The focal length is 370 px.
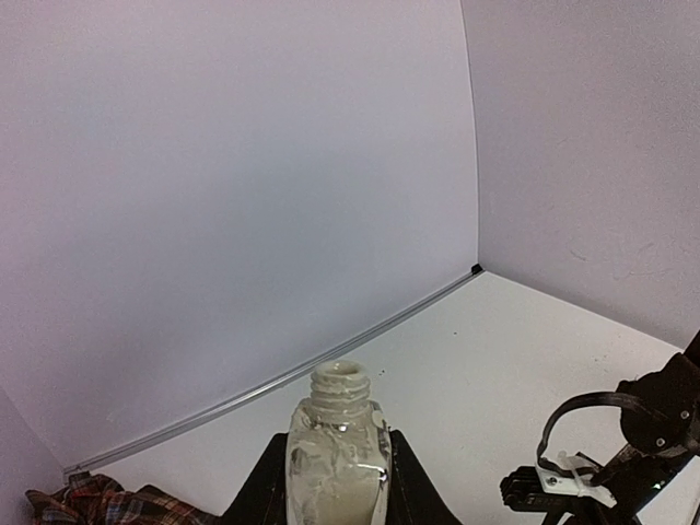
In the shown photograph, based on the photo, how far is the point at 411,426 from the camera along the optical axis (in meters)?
0.559

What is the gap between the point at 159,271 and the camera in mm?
556

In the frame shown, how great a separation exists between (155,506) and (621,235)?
97.2 centimetres

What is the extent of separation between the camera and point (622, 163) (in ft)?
1.947

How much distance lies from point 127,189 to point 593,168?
880 millimetres

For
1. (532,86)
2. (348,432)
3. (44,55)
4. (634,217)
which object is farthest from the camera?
(532,86)

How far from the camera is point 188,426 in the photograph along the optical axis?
2.040 ft

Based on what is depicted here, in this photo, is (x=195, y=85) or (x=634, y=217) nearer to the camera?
(x=195, y=85)

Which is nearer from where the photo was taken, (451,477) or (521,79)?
(451,477)

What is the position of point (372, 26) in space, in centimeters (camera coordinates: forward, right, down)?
(64.1, 6.3, -45.2)

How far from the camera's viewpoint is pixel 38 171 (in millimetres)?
409

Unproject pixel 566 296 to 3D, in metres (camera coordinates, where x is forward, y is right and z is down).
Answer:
(0.804, 0.558, 0.102)

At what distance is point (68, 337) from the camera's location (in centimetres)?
48.8

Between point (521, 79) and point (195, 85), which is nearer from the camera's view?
point (195, 85)

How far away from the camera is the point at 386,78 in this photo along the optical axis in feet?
2.276

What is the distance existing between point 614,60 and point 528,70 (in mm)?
208

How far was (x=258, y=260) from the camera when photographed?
2.139ft

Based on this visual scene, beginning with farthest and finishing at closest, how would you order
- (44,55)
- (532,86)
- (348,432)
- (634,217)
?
(532,86) > (634,217) > (44,55) > (348,432)

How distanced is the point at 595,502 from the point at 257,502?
1.001ft

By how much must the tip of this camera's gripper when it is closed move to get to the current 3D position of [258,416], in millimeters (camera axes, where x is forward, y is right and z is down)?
(535, -150, 242)

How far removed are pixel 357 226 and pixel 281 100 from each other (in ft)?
0.964

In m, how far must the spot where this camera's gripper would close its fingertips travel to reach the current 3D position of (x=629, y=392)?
0.228

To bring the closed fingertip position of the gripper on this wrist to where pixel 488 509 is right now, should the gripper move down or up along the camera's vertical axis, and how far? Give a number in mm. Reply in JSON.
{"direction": "down", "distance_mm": 287}

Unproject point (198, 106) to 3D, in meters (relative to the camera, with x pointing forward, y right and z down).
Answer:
(0.521, -0.222, -0.232)

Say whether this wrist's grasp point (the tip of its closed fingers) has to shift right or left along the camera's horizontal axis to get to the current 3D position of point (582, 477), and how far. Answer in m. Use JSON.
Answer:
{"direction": "right", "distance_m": 0.189}

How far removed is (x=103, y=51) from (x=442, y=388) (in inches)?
30.89

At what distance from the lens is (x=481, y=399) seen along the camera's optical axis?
1.901ft
